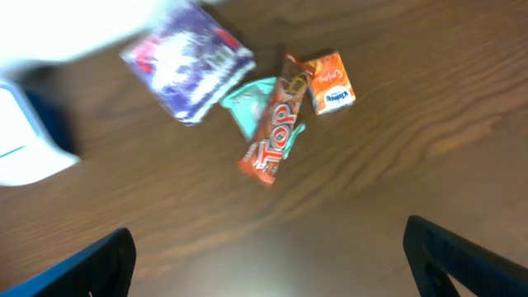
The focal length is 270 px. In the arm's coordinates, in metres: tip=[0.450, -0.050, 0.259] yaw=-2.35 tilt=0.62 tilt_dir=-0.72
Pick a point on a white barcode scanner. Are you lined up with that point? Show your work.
White barcode scanner: pixel (35, 140)
Spot straight below the gripper: (269, 211)
Error right in the image: about -0.289 m
Error up in the image: about 0.084 m
Image right, in the arm's axes = (cos(yaw), sin(yaw)) = (cos(-2.35), sin(-2.35)) = (-0.703, -0.711)
Image up, in the arm's axes = (-sin(yaw), cos(yaw)) = (0.711, -0.703)
Move = error right * image right + error up * image up = -0.289 * (-0.703, -0.711) + 0.084 * (0.711, -0.703) = (0.263, 0.146) m
Goal = tip + move = (0.450, -0.050) + (0.263, 0.146) = (0.713, 0.096) m
Length of the move = sqrt(0.263^2 + 0.146^2) = 0.301 m
Lined up (within 0.02 m)? 0.301 >= 0.02, so no
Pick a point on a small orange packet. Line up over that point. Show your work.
Small orange packet: pixel (332, 94)
Spot straight below the gripper: (269, 211)
Error right in the image: about 0.085 m
Error up in the image: about 0.156 m
Image right, in the arm's axes = (cos(yaw), sin(yaw)) = (cos(-2.35), sin(-2.35)) = (-0.703, -0.711)
Image up, in the arm's axes = (-sin(yaw), cos(yaw)) = (0.711, -0.703)
Move = error right * image right + error up * image up = 0.085 * (-0.703, -0.711) + 0.156 * (0.711, -0.703) = (0.051, -0.170) m
Goal = tip + move = (0.450, -0.050) + (0.051, -0.170) = (0.501, -0.220) m
Length of the move = sqrt(0.051^2 + (-0.170)^2) = 0.177 m
Already lined up (within 0.02 m)? 0.177 >= 0.02, so no
